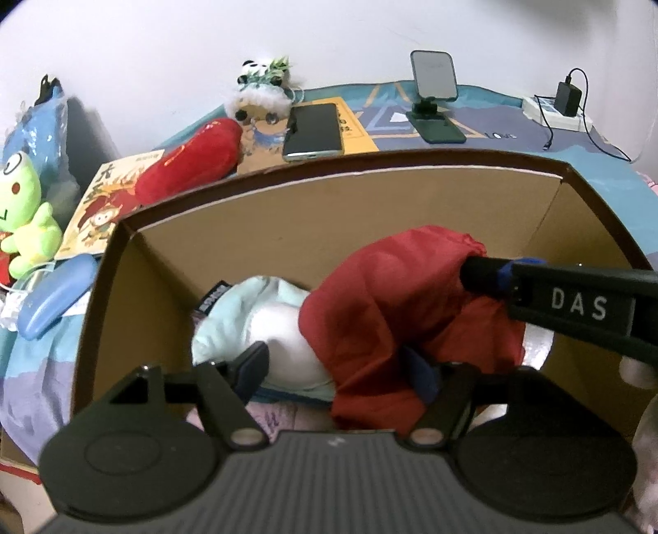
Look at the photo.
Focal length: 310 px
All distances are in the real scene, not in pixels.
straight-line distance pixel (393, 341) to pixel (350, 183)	0.10 m
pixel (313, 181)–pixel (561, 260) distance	0.21 m
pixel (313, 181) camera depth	0.18 m
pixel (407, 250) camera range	0.15 m
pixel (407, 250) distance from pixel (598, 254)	0.15 m
